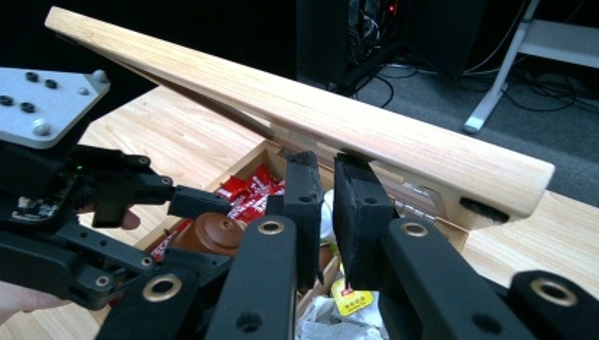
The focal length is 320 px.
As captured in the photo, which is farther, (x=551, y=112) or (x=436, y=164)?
(x=551, y=112)

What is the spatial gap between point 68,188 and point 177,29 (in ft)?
3.697

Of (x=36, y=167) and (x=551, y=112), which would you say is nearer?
(x=36, y=167)

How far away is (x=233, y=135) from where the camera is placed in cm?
49.8

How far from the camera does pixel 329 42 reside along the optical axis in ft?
5.055

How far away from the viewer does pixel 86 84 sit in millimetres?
148

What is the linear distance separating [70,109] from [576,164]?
1.623 meters

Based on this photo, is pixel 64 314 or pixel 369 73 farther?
pixel 369 73

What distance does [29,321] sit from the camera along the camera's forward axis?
0.309m

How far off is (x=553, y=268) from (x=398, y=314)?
0.338 meters

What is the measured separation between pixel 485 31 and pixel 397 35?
452 millimetres

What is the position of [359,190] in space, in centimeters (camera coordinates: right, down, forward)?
(1.5, 0.5, 8.0)

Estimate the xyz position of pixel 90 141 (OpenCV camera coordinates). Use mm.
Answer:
(-345, -48, 515)

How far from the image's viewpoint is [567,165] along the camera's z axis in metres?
1.233

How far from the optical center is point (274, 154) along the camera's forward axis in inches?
13.89

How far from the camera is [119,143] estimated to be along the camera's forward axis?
0.503m

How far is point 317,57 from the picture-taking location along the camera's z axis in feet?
5.396
